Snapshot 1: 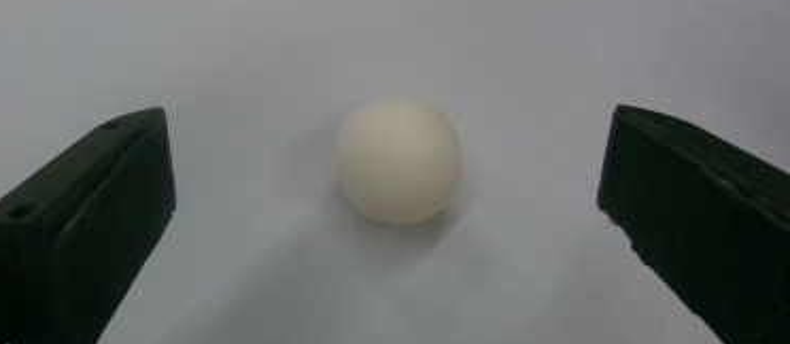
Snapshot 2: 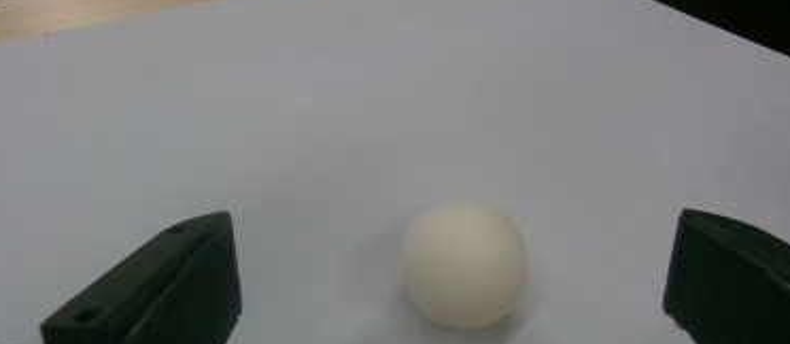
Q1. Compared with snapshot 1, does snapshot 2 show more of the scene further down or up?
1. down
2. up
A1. 2

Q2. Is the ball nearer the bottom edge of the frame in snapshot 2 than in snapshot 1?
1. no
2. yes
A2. 2

